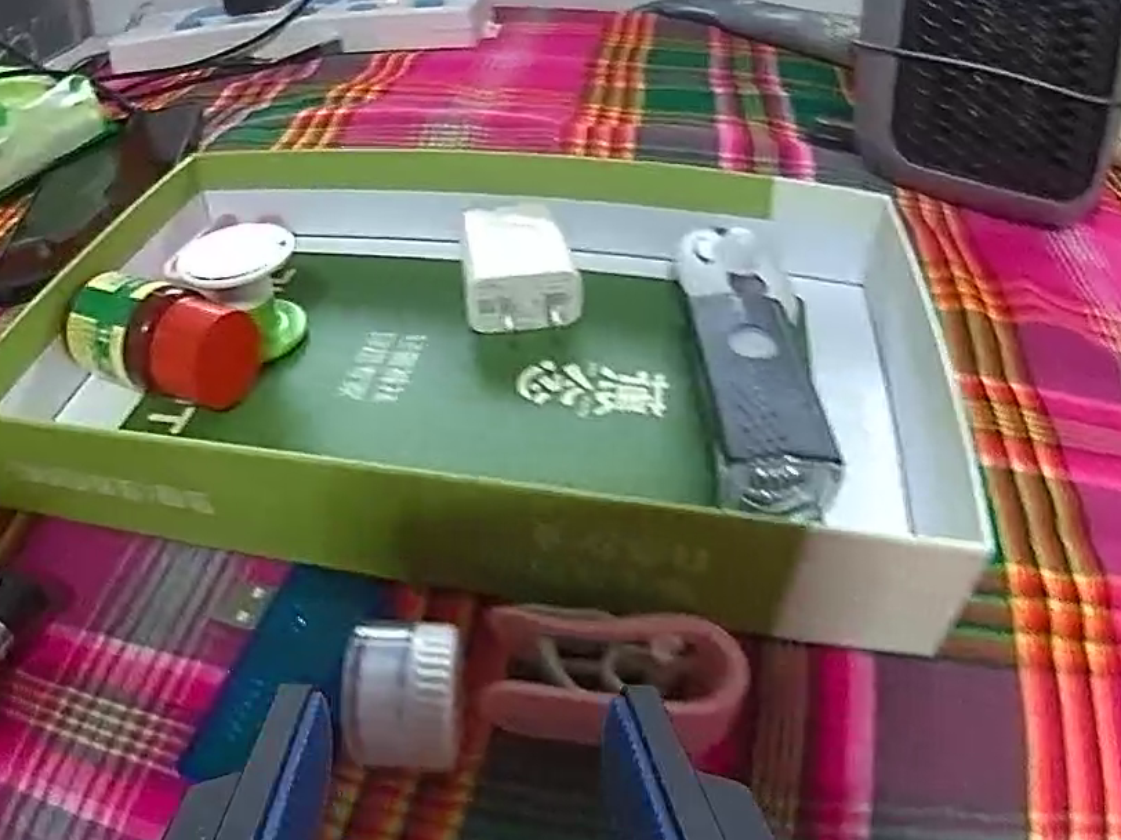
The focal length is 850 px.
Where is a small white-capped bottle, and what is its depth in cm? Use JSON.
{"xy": [398, 691], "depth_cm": 13.9}
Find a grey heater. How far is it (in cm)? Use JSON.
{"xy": [998, 54], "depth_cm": 24.1}
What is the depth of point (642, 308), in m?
0.247
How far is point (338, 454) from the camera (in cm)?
21.2
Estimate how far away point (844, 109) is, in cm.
36.4
